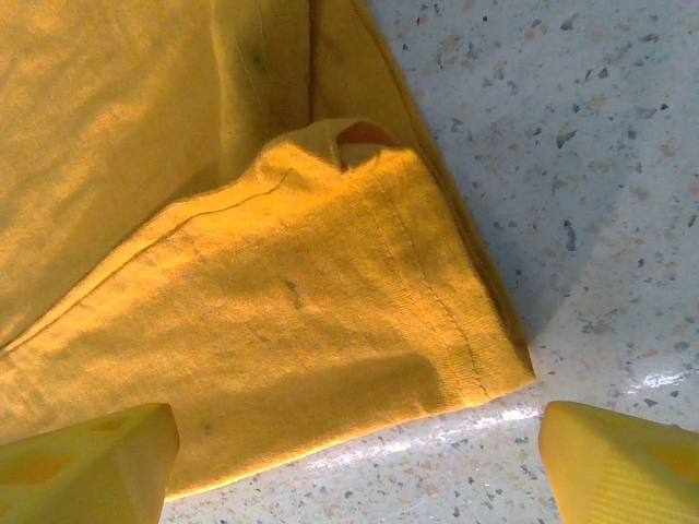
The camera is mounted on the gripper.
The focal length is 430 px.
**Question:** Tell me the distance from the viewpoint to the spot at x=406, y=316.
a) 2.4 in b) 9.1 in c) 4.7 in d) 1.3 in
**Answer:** c) 4.7 in

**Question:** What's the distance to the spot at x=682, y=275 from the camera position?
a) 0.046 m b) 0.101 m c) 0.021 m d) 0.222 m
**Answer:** b) 0.101 m

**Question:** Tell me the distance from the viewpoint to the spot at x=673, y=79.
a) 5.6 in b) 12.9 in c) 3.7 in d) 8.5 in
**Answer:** c) 3.7 in

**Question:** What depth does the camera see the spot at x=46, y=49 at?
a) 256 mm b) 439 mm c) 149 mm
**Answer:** c) 149 mm

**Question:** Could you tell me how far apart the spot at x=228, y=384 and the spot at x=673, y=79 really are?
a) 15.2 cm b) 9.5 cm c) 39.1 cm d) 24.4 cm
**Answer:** a) 15.2 cm

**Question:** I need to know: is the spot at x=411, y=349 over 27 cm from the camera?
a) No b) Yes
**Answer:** a) No

